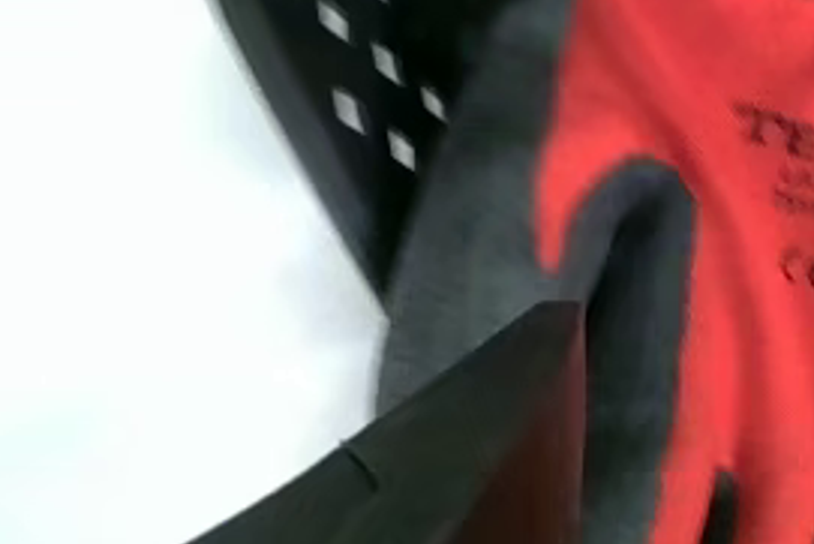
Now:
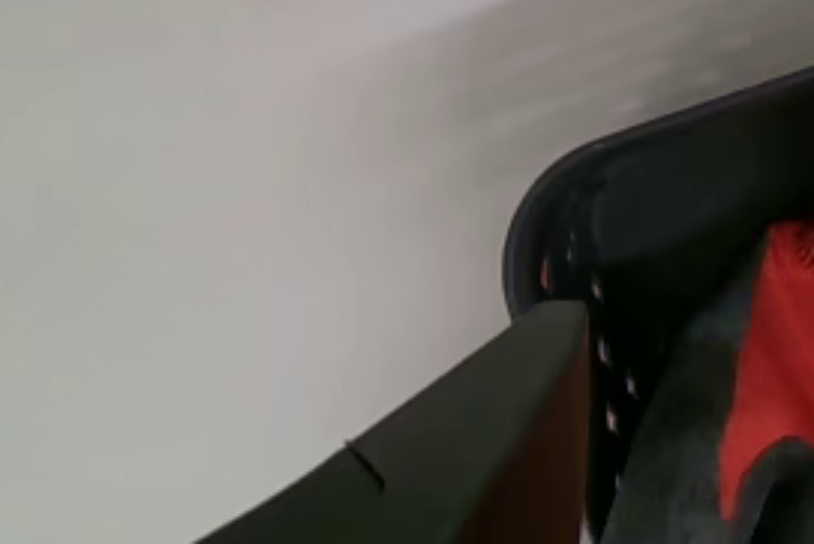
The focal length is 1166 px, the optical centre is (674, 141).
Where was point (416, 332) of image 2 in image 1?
[155, 61]
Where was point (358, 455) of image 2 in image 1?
on the gripper
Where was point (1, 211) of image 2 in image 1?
out of view
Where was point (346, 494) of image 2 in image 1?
on the gripper
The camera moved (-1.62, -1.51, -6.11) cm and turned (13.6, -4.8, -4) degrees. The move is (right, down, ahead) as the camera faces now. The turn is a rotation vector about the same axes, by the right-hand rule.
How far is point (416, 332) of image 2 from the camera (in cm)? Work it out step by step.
In image 1: (155, 61)
Lens distortion: small
Corrected for the turn = (155, 61) rotated by (-13.6, 4.8, 4) degrees = (262, 306)
Disparity in x = 262 − 416 = -154 px
Pixels from centre = 262 − 674 = -412 px
Depth = (focal length × move right − pixels from centre × move ahead) ÷ disparity = (1166 × (-1.62) − (-412) × (-6.11)) ÷ (-154) = (-1888.92 − 2517.32) ÷ (-154) = -4406.24 ÷ (-154) = 28.6 cm
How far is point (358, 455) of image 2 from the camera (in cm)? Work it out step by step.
In image 1: it moves with the camera, so can't triangulate
Depth by eye ≈ 7.2 cm
